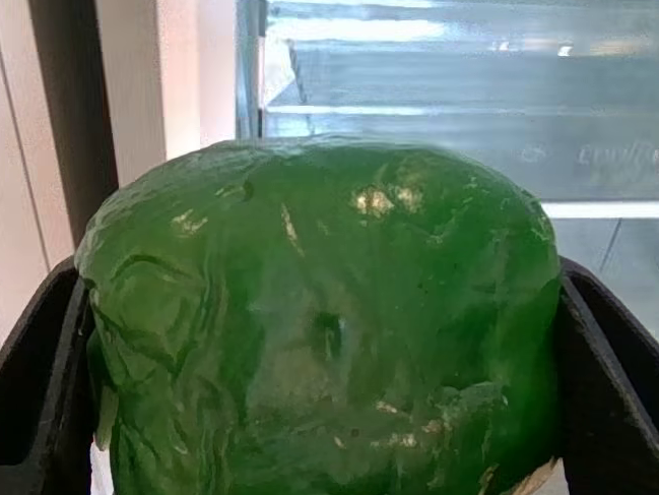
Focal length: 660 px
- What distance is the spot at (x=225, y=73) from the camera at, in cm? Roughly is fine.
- 37 cm
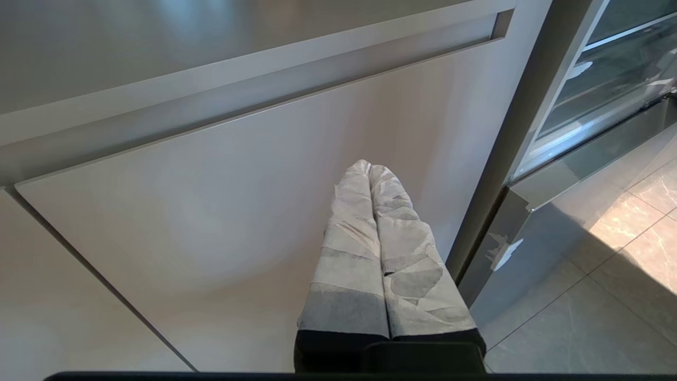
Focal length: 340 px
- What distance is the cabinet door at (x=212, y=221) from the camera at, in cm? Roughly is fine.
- 34 cm
